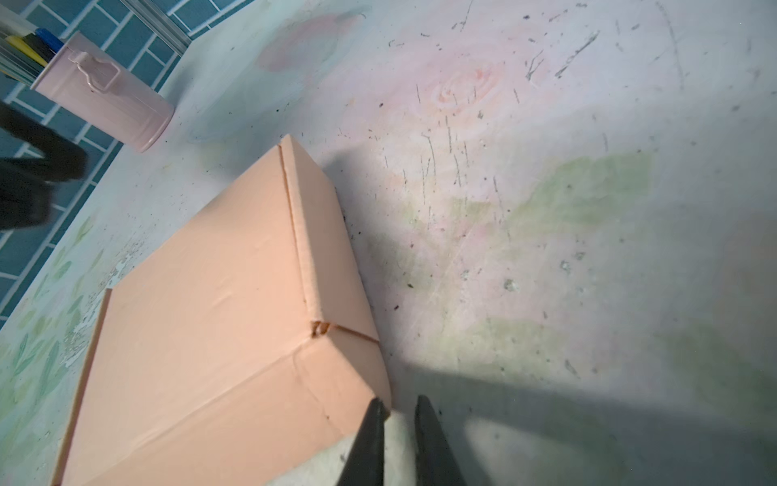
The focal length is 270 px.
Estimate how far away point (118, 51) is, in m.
0.548
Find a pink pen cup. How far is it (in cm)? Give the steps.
Position in the image: (85, 82)
Edge pixels: (87, 121), (126, 69)
Size in pixels = sqrt((126 - 87)^2 + (121 - 69)^2) = 65 px
Actual size ≈ 8.7 cm
Depth = focal length * actual size / size in pixels = 270 * 8.7 / 65 = 36.1 cm
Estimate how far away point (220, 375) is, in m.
0.097
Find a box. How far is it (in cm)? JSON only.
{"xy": [236, 373], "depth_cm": 9.3}
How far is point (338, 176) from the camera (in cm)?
18.2
